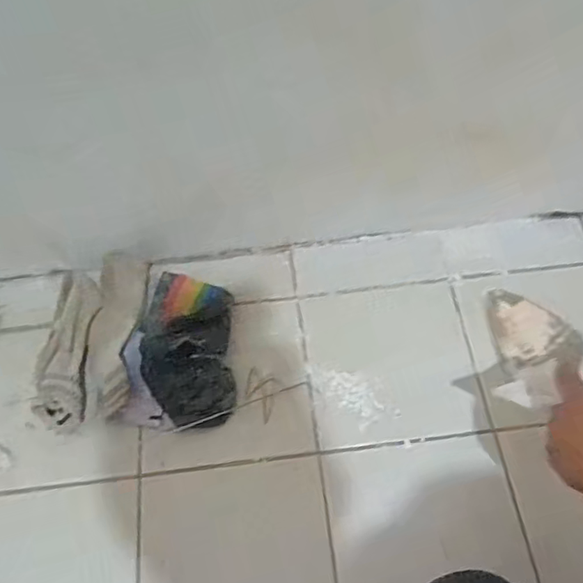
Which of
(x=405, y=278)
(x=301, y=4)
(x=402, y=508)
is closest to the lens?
(x=402, y=508)

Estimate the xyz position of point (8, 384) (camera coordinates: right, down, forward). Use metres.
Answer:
(-0.339, 0.111, 0.663)

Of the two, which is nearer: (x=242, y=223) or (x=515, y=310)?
(x=515, y=310)

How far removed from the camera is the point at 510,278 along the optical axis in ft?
2.330

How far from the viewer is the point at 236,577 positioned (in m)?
0.575

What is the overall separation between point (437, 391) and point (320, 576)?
0.241 meters

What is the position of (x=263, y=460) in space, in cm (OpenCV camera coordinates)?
(-3.1, 19.1, 62.0)

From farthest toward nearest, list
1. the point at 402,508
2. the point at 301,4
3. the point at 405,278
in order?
the point at 405,278
the point at 301,4
the point at 402,508

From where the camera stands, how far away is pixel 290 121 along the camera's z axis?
71.4cm

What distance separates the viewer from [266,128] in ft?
2.358

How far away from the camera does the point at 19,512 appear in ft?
1.927

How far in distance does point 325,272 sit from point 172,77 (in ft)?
1.025

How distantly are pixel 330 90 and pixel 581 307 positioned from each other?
41.9 cm

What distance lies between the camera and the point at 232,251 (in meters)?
0.752

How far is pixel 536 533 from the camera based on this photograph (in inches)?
22.45

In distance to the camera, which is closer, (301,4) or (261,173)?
(301,4)

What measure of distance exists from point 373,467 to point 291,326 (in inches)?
7.71

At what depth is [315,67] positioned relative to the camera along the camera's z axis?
2.247 ft

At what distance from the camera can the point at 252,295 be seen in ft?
2.358

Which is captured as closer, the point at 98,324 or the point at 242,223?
the point at 98,324

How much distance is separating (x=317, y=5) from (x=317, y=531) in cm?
59.7

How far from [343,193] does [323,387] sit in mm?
261

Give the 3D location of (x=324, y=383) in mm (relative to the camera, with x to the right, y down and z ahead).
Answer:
(39, 110, 656)
